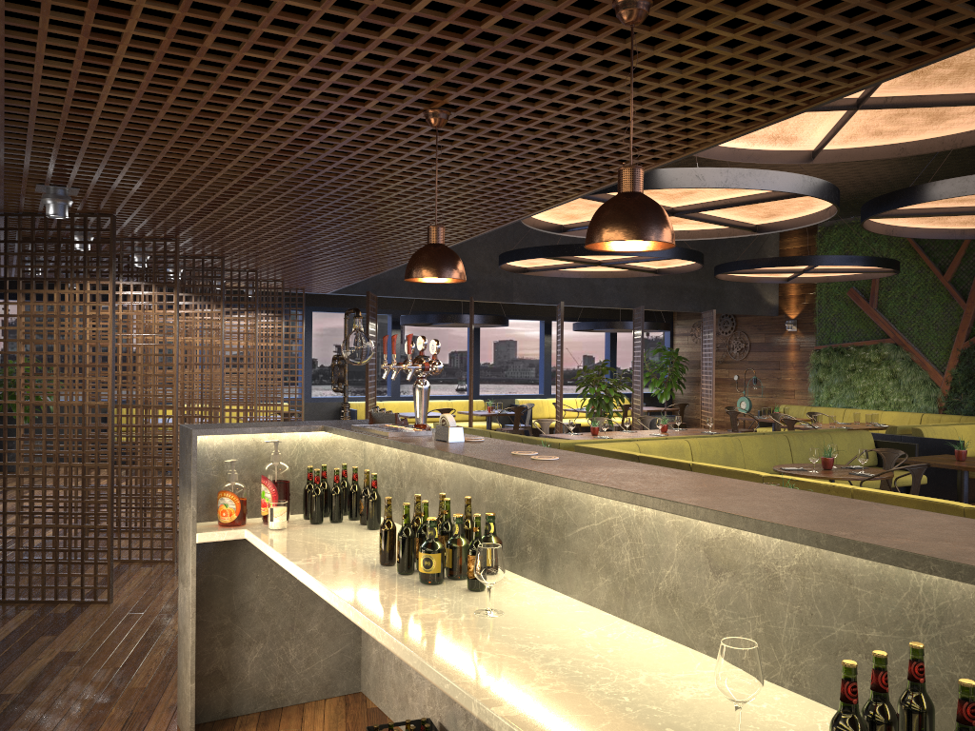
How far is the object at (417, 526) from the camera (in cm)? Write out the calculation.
Edge pixels: (414, 495), (416, 566)
True size ≈ 27.2 cm
Size in pixels = √((416 - 414)² + (566 - 495)²) = 71 px
Focal length ≈ 840 px
Depth = focal length · true size / size in pixels = 840 · 27.2 / 71 = 321.8 cm
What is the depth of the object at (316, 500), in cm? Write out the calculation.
Edge pixels: (316, 469), (316, 524)
True size ≈ 25.8 cm
Size in pixels = 524 - 469 = 55 px
Depth = focal length · true size / size in pixels = 840 · 25.8 / 55 = 394.0 cm
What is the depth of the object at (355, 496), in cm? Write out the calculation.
Edge pixels: (356, 466), (353, 520)
True size ≈ 26.2 cm
Size in pixels = √((356 - 353)² + (520 - 466)²) = 54 px
Depth = focal length · true size / size in pixels = 840 · 26.2 / 54 = 407.6 cm
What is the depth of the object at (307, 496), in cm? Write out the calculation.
Edge pixels: (311, 465), (304, 519)
True size ≈ 26.1 cm
Size in pixels = √((311 - 304)² + (519 - 465)²) = 54 px
Depth = focal length · true size / size in pixels = 840 · 26.1 / 54 = 406.0 cm
